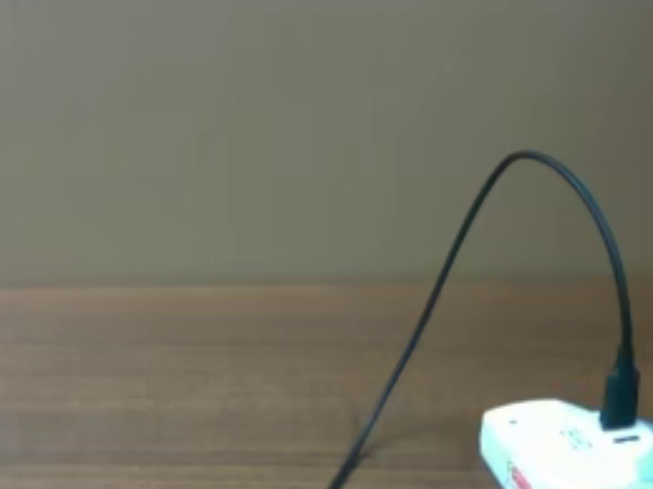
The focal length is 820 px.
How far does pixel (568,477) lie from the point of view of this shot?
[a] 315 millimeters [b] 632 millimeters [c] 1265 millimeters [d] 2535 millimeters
[a] 315 millimeters
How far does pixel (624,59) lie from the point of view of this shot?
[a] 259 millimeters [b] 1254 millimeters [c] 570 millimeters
[c] 570 millimeters
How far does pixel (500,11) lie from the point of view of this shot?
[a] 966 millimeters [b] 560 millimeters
[b] 560 millimeters
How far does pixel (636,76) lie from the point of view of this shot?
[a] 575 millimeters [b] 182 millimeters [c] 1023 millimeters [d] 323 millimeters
[a] 575 millimeters
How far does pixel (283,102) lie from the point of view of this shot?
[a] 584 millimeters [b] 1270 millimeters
[a] 584 millimeters
